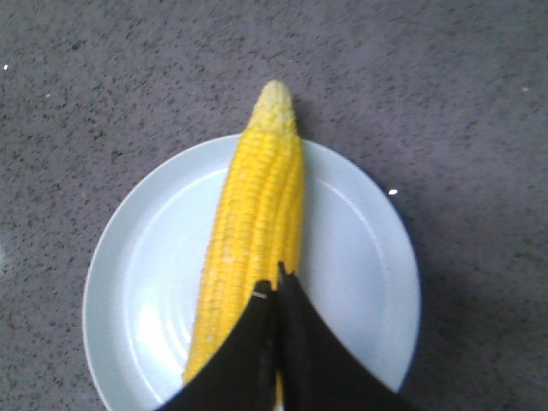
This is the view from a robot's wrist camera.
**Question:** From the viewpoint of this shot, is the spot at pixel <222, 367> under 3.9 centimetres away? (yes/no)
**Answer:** no

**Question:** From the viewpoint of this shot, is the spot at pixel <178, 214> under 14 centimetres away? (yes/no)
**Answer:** no

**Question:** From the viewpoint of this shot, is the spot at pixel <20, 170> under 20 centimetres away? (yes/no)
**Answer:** no

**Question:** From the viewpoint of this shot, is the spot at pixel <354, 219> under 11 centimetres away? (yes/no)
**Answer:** no

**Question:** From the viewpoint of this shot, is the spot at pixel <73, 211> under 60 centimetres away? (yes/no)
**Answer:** yes

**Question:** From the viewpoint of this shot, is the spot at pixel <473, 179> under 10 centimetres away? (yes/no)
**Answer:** no

